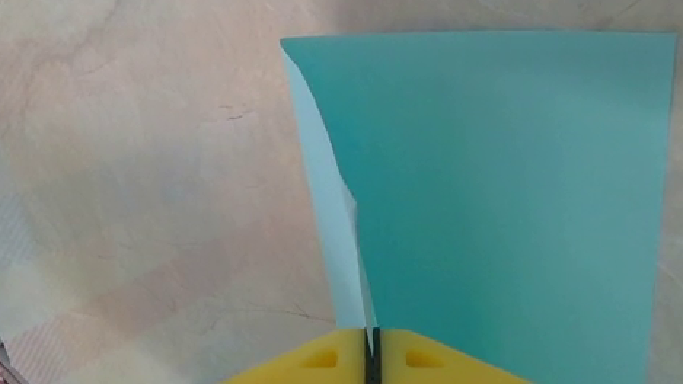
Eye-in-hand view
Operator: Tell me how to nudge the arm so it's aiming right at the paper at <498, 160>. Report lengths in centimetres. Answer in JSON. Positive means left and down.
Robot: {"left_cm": -3.1, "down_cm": -0.7}
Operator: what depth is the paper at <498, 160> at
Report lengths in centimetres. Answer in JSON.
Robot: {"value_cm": 14.1}
